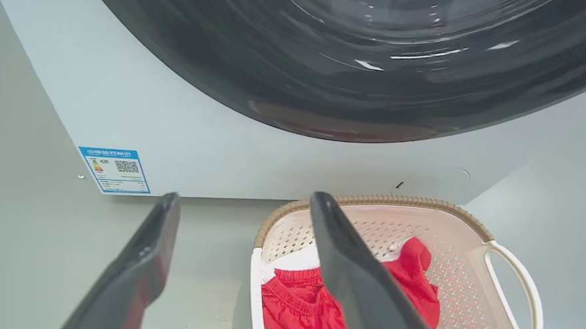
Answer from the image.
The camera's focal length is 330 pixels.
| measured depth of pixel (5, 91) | 50.3cm |
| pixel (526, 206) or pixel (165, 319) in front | pixel (165, 319) |
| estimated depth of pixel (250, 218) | 50.8cm |
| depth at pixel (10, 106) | 48.9cm |
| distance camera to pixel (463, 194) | 57.5cm |
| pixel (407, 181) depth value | 51.9cm |
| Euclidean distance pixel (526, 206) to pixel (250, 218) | 58.8cm |
